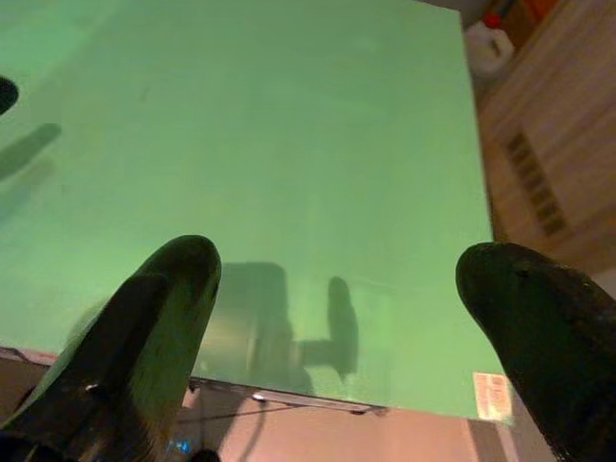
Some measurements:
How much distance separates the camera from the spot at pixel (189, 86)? Around 32.7 centimeters.
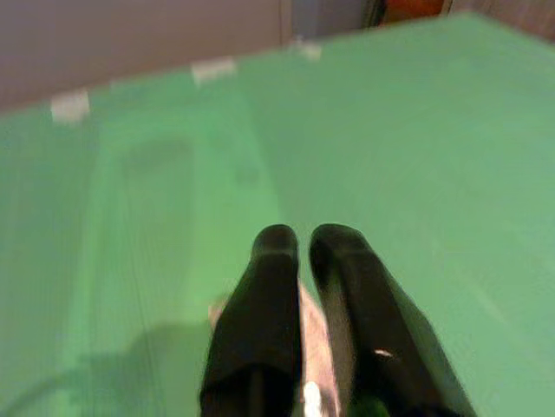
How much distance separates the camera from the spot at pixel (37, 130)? Around 32.0 centimeters.
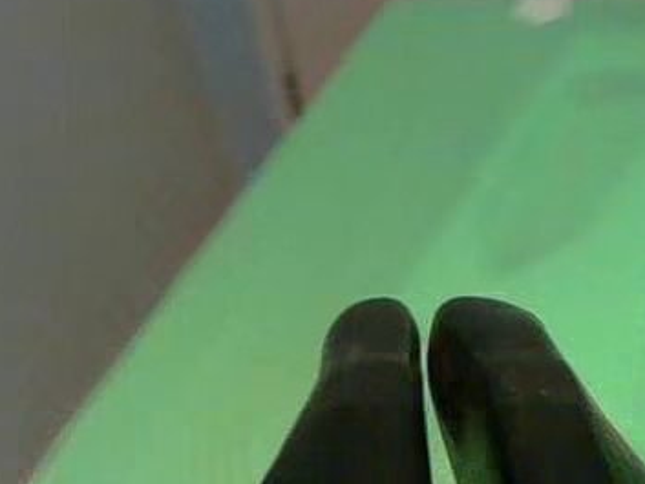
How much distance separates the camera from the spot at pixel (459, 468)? Around 7.9 centimeters.
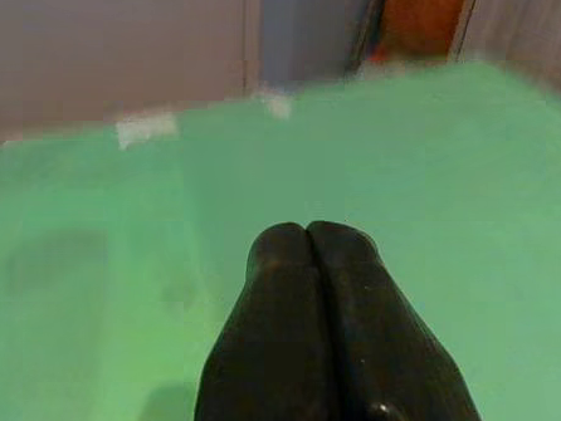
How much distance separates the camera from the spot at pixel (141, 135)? Around 39.2 centimeters.
